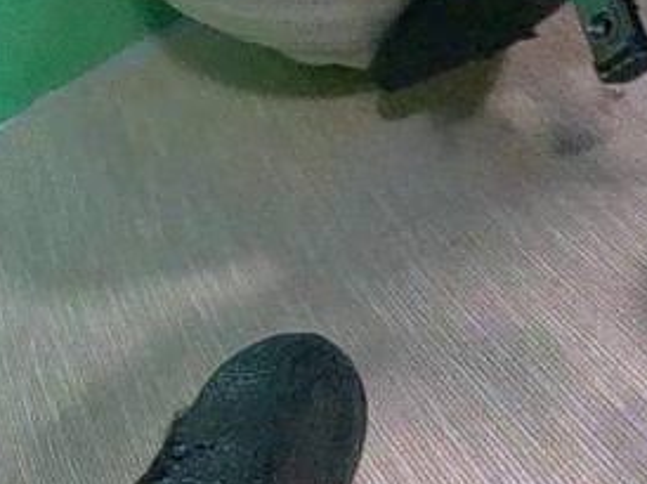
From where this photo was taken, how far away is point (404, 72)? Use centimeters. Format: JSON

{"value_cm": 27.0}

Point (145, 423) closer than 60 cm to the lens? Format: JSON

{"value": true}

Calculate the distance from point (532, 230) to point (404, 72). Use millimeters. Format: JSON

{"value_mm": 58}

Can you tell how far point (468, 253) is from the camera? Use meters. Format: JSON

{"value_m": 0.253}

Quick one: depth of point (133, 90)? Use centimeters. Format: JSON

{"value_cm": 36.6}

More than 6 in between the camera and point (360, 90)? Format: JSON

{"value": true}

